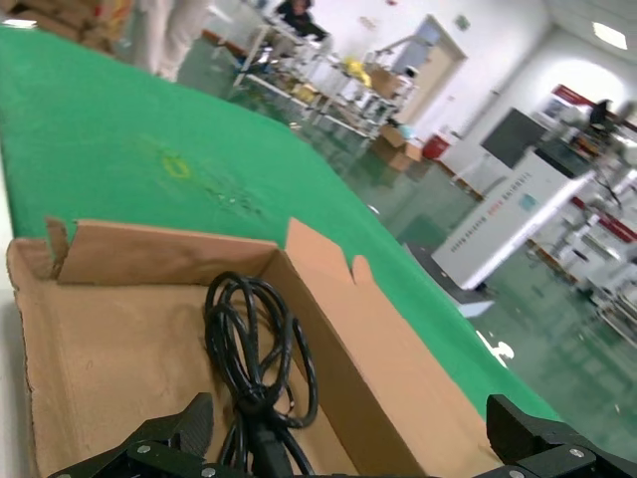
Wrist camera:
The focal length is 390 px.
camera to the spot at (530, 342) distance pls The camera is separated from the spot at (530, 342) by 325.0cm.
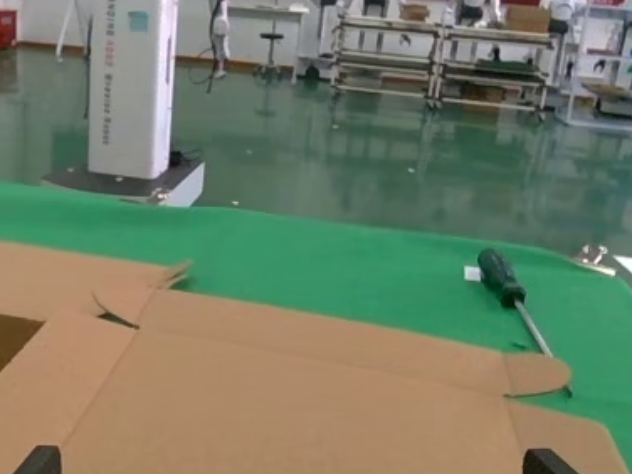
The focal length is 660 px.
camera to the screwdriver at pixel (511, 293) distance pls The camera is separated from the screwdriver at pixel (511, 293) by 65.3cm.
